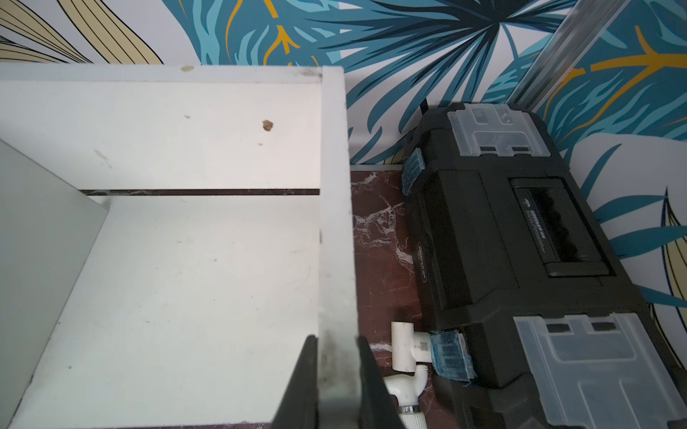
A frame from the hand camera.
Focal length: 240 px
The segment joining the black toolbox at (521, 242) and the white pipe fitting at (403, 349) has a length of twenty-one centimetres.
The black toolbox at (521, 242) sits twenty-eight centimetres from the camera.
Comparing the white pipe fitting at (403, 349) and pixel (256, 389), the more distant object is the white pipe fitting at (403, 349).
